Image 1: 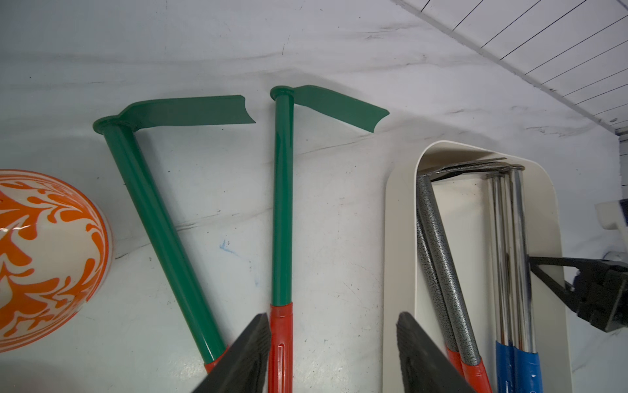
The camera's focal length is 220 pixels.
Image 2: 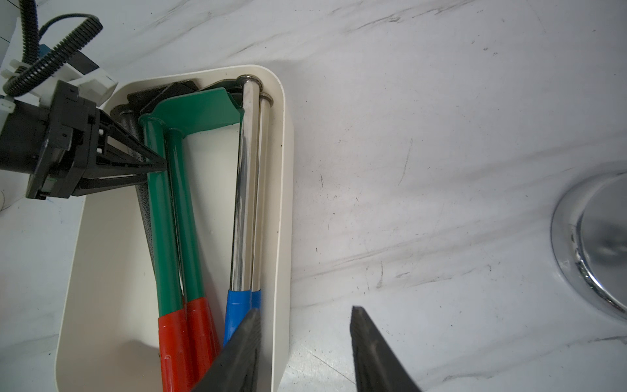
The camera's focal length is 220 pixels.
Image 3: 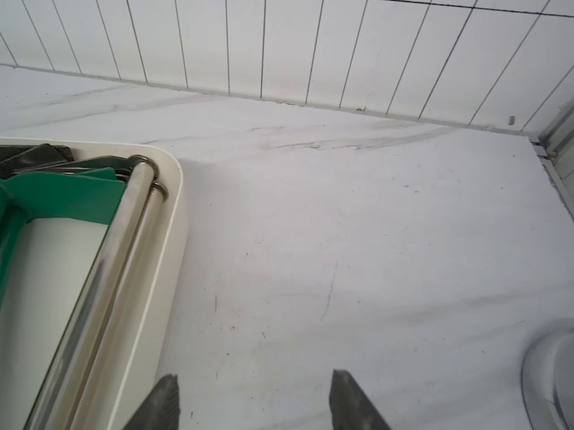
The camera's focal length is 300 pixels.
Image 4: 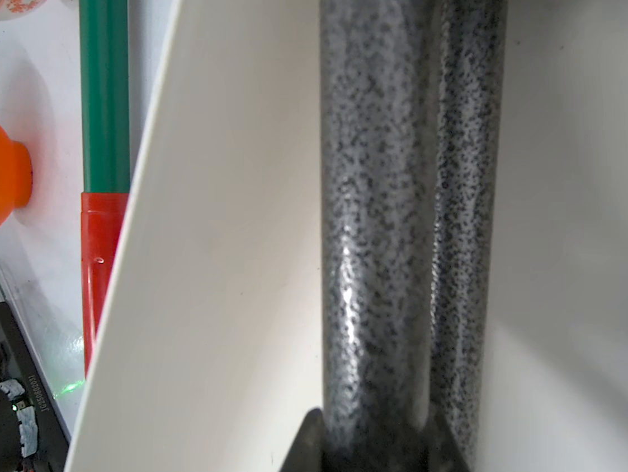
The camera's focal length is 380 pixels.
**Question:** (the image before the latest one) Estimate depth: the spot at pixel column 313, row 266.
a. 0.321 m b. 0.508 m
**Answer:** a

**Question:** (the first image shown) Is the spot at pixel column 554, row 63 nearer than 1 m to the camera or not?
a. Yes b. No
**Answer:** a

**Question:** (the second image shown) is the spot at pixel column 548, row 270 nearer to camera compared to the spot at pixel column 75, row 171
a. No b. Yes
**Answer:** a

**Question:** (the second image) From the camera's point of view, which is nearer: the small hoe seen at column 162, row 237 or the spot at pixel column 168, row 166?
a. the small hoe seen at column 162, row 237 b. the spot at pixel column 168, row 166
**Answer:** a

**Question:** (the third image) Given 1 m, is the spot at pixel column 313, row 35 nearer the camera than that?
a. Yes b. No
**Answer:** a

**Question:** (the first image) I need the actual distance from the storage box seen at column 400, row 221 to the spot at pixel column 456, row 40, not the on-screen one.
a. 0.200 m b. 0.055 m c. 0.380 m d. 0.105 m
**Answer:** c

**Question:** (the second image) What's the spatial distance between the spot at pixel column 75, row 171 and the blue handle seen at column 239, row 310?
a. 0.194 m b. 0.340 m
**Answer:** a

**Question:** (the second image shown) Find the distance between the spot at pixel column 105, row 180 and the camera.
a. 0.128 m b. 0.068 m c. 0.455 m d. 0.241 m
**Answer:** d

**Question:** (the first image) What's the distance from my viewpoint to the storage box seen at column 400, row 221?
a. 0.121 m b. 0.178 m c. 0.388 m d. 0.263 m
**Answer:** d

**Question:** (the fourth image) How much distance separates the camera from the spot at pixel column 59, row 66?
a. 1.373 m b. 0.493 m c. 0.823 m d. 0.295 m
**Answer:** d

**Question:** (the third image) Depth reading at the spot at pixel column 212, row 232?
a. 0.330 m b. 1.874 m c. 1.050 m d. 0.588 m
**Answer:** a

